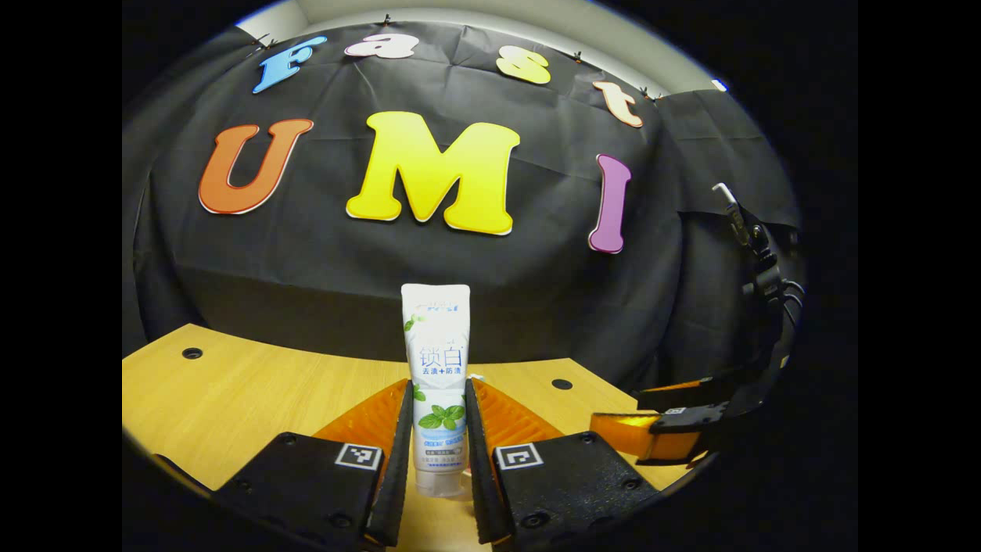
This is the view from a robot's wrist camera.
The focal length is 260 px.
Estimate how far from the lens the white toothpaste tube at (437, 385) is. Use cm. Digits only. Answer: 12.2
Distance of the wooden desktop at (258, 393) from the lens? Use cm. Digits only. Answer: 21.5
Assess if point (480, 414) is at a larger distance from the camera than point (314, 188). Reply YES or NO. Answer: NO
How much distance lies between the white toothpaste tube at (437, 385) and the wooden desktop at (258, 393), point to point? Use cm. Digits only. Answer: 36.1
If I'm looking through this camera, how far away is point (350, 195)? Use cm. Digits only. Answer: 39.7
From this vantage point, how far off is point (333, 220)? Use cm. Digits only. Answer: 39.0
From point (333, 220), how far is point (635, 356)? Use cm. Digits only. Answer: 102.8
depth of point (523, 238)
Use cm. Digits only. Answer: 53.2
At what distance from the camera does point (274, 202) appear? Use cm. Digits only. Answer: 33.4
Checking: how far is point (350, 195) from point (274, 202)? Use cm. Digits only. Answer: 16.6
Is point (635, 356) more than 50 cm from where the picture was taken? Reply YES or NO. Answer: YES
